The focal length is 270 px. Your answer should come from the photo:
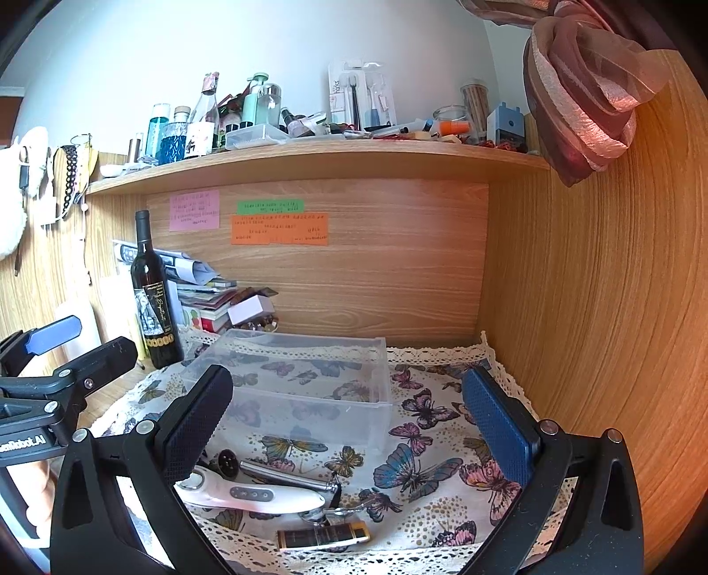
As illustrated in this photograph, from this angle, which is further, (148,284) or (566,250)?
(148,284)

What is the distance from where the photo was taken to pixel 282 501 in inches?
7.48

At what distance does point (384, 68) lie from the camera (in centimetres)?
39.2

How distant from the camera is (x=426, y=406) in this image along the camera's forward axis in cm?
35.4

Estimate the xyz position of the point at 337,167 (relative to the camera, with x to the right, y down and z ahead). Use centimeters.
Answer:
(-1.5, -18.6, 37.5)

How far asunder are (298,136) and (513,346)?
0.429 m

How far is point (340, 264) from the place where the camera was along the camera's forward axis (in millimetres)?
532

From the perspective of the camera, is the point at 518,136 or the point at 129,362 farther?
the point at 518,136

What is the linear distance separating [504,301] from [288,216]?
42.7 centimetres

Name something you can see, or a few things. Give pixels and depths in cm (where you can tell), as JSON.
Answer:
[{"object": "black-and-gold lighter", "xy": [323, 535]}, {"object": "clear plastic bin", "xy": [301, 381]}, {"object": "silver pen-like tube", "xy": [288, 478], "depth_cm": 22.5}, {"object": "wine bottle", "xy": [153, 305], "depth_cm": 38.3}]

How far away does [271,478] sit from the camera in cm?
22.6

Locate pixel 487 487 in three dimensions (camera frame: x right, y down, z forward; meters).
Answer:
(0.142, 0.198, 0.197)

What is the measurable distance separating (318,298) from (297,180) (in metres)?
0.241

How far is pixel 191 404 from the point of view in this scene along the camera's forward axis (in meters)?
0.075

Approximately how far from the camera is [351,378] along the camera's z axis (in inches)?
16.85

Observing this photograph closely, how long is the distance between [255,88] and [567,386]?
0.664 m

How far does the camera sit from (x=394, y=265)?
523mm
